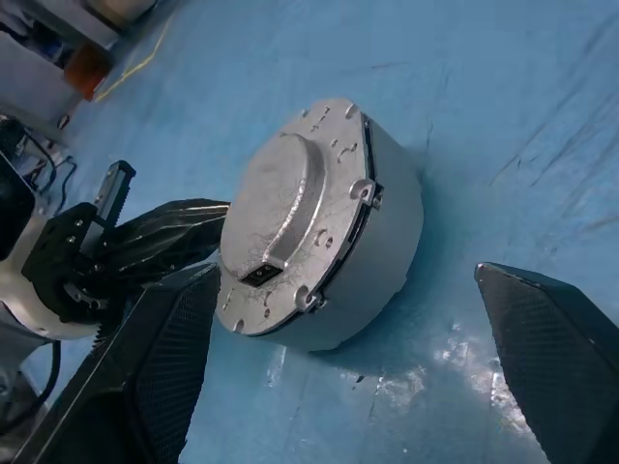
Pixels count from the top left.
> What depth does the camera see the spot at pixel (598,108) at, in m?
0.124 meters
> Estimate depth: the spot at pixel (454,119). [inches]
6.3 inches
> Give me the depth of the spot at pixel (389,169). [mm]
127 millimeters
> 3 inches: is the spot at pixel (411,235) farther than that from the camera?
yes
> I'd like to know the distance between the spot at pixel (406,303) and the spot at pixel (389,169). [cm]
5.0 centimeters
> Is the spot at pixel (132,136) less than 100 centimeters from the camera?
yes
